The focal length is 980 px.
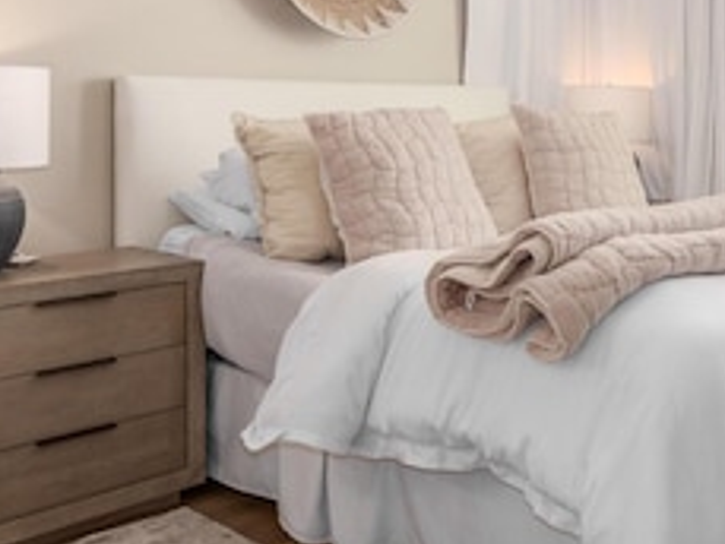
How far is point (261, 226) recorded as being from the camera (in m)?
2.96

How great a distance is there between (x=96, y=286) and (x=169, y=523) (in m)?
0.66

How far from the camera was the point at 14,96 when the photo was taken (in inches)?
98.3

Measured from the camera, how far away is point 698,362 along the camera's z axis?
172cm

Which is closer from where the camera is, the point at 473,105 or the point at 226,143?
the point at 226,143

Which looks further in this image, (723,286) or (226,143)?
(226,143)

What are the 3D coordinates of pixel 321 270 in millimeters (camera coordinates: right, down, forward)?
(-108, -17, 2739)

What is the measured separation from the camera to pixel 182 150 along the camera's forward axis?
326 centimetres

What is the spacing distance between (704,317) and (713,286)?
0.19 metres

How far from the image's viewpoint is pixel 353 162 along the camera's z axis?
273 centimetres

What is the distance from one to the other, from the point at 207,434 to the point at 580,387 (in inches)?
57.1

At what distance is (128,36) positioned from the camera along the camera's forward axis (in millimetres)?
3238

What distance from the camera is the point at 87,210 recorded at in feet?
10.5

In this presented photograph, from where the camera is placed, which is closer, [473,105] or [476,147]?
[476,147]

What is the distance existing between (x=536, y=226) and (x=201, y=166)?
163 cm

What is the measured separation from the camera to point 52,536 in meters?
2.65

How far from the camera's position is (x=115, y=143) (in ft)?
10.5

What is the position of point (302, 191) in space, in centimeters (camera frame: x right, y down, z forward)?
(-17, -25, 289)

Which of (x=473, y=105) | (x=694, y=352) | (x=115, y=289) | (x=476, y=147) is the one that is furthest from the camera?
(x=473, y=105)

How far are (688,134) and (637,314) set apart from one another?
2.76 m

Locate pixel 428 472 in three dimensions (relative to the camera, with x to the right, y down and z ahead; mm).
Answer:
(156, 441, 2315)

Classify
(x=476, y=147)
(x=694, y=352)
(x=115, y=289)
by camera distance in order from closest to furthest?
1. (x=694, y=352)
2. (x=115, y=289)
3. (x=476, y=147)

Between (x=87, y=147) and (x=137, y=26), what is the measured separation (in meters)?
0.44
